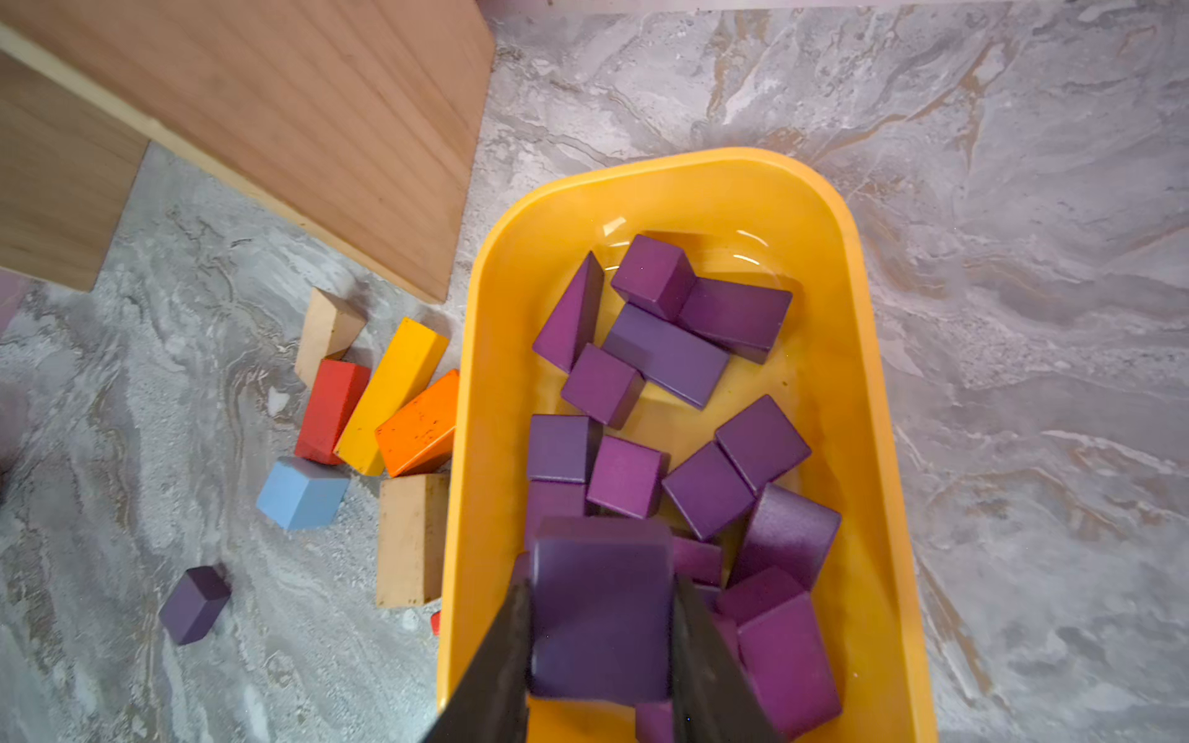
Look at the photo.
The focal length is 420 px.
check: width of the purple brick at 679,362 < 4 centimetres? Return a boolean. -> true
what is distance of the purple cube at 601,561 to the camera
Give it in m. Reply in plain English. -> The depth of the purple cube at 601,561 is 0.086 metres.
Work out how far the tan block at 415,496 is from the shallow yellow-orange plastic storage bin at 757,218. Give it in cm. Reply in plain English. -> A string stretched from the tan block at 415,496 to the shallow yellow-orange plastic storage bin at 757,218 would measure 21.6 centimetres.
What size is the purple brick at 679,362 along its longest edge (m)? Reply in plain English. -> In real life, the purple brick at 679,362 is about 0.060 metres long.
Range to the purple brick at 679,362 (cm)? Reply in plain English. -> In camera coordinates, the purple brick at 679,362 has a depth of 21.0 centimetres.
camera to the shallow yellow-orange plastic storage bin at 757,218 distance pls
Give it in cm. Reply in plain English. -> In camera coordinates, the shallow yellow-orange plastic storage bin at 757,218 has a depth of 19.8 centimetres.
